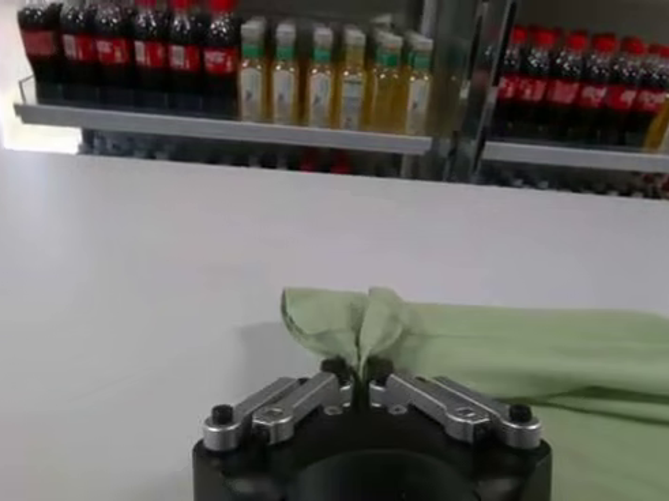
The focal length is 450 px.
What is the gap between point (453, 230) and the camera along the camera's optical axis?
1.331ft

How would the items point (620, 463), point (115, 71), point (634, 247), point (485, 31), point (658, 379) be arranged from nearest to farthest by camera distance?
1. point (620, 463)
2. point (658, 379)
3. point (634, 247)
4. point (485, 31)
5. point (115, 71)

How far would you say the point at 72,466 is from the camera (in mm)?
174

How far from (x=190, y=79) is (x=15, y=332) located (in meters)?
0.82

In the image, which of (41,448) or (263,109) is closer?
(41,448)

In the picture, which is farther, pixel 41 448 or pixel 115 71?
pixel 115 71

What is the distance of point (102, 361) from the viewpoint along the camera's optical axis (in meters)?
0.22

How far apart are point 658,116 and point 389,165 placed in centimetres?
65.2

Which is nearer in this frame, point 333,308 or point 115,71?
point 333,308

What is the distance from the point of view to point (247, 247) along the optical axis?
0.34m

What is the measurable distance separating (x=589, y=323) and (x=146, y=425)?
26.7 cm

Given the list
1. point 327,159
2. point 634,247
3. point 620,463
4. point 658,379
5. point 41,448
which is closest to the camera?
point 41,448

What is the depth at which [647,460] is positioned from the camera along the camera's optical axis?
229mm

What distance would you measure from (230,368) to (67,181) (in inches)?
11.40

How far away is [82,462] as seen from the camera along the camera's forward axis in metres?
0.18

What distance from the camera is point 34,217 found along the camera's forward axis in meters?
0.35

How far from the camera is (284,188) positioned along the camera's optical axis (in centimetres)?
44.9

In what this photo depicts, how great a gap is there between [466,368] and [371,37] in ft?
3.08

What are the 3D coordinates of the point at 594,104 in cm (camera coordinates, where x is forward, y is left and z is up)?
(101.9, -58.6, 32.9)

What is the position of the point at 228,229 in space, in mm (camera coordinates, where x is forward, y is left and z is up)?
(364, 86, 17)

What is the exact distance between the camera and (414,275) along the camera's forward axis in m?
0.33

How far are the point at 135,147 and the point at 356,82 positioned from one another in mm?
620

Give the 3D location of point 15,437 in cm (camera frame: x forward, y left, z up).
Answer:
(18.2, 13.3, -7.8)
